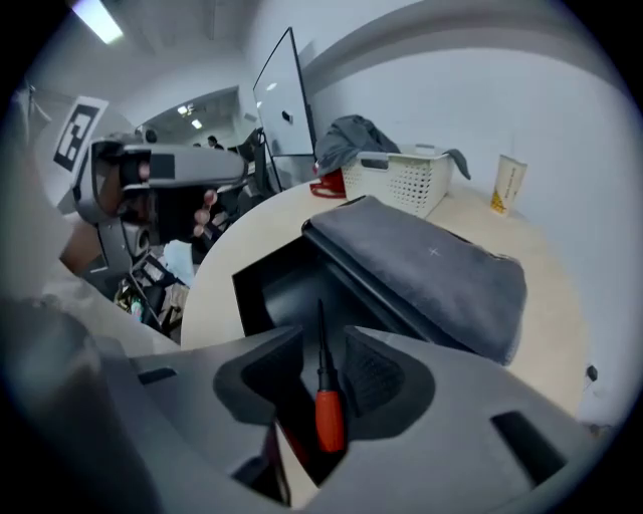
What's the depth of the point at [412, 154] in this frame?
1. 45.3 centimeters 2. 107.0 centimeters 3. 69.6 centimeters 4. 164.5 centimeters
1
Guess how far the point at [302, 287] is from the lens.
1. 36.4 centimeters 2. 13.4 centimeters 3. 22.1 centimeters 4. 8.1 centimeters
3
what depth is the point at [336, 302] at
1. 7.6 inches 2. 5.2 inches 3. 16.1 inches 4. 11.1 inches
1
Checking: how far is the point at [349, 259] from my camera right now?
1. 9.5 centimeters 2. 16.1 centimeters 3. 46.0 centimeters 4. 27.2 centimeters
2
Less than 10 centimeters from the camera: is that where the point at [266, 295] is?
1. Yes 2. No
2
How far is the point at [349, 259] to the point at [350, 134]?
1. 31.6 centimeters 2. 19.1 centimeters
1
